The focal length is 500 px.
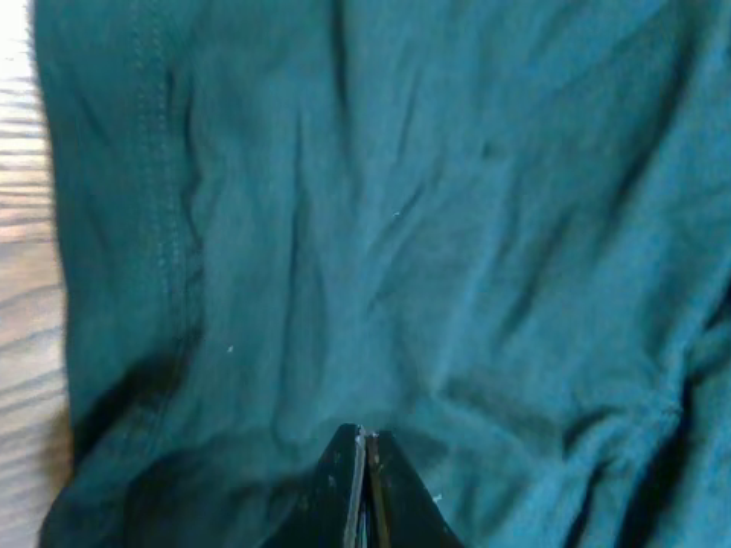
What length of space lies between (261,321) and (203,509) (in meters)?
0.079

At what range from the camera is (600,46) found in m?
0.229

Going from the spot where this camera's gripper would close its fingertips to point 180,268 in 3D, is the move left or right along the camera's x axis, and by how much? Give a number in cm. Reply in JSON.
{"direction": "left", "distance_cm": 6.9}

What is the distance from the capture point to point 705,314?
26.8 cm

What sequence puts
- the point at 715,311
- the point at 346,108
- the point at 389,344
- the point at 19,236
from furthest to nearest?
the point at 715,311 → the point at 389,344 → the point at 346,108 → the point at 19,236

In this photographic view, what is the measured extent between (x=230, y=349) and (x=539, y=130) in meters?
0.168

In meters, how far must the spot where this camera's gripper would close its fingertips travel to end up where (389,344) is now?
0.120

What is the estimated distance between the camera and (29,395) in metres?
0.175

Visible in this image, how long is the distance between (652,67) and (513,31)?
81 millimetres

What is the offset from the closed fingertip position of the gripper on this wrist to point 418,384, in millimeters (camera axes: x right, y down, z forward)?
(24, 15, 125)

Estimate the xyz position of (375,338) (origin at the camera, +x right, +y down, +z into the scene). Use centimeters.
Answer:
(0.4, 2.8, 21.3)

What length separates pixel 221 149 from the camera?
0.182 metres

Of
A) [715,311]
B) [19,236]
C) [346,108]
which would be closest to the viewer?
[19,236]

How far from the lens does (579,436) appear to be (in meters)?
0.247

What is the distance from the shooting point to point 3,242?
0.166 metres

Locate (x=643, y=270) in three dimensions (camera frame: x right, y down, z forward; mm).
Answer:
(142, -2, 249)

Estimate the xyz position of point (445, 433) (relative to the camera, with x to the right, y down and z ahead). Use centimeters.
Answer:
(3.7, 7.3, 22.7)

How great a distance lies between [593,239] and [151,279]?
0.198 meters

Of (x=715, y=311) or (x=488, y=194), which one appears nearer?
(x=488, y=194)

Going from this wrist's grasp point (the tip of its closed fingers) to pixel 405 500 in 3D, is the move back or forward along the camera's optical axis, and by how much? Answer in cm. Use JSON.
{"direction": "back", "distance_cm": 3.1}

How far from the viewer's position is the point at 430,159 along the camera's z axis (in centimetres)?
21.2

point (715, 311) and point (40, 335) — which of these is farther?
point (715, 311)

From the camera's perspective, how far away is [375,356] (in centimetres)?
21.4

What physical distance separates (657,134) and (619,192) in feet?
0.118

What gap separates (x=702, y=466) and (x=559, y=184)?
0.583 feet

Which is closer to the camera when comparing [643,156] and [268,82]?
[268,82]

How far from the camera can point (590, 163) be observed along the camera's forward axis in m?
0.236
